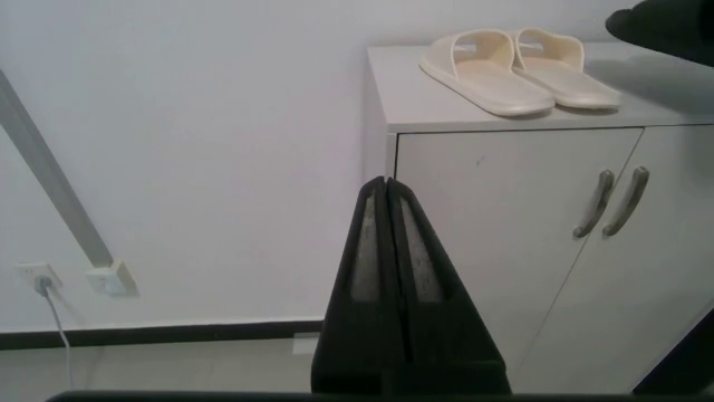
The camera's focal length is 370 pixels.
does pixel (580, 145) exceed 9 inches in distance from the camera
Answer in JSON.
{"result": true}
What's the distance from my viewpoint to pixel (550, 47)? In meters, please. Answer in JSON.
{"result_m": 0.364}
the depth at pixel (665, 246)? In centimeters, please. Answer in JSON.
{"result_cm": 40.4}
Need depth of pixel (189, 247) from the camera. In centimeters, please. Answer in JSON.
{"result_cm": 67.1}
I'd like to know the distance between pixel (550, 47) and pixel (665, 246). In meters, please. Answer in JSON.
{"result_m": 0.262}
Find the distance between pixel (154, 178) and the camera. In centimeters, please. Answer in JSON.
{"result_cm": 58.1}
